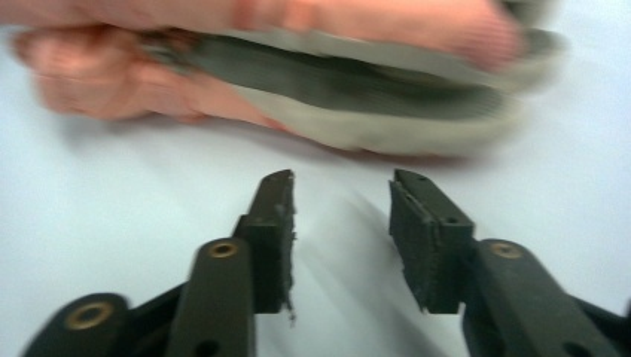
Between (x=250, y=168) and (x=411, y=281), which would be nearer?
(x=411, y=281)

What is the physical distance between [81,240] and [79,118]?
0.234ft

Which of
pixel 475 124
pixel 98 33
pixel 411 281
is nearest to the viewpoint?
pixel 411 281

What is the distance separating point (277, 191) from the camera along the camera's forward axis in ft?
0.293

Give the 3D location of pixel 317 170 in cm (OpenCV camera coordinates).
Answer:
(0.2, -0.4, 14.2)

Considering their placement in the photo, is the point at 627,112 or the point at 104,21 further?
the point at 627,112

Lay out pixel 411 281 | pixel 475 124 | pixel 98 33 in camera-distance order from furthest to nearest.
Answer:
pixel 98 33 → pixel 475 124 → pixel 411 281

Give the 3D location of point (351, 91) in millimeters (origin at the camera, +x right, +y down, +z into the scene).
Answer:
(14, -33, 121)

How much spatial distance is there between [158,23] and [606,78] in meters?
0.203

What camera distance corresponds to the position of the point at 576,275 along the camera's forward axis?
0.114 meters

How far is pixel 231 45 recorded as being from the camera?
0.130 meters

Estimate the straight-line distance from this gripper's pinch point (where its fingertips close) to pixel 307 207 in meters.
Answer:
0.024

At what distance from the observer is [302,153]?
14.7 cm

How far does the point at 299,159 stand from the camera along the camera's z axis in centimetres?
14.6

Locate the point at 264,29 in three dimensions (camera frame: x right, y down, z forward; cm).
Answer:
(-1.6, -5.0, 10.6)

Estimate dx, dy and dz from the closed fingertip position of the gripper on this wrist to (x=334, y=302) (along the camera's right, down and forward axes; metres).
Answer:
(-0.002, 0.036, 0.002)

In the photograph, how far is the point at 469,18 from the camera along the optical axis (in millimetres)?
89

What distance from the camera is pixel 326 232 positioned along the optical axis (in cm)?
12.7

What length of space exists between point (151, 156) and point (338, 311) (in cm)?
10.9

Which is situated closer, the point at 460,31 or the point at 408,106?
the point at 460,31

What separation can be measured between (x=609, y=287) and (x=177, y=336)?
0.456 feet

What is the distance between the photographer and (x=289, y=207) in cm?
9.3

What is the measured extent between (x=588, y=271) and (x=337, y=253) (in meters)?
0.090

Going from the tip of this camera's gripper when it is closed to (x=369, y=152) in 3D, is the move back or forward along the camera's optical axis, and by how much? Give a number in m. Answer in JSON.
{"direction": "forward", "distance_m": 0.034}

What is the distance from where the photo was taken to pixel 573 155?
13.7 cm

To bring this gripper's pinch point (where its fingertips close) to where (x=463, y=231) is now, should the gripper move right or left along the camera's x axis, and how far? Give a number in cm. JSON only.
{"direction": "right", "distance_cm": 2.3}
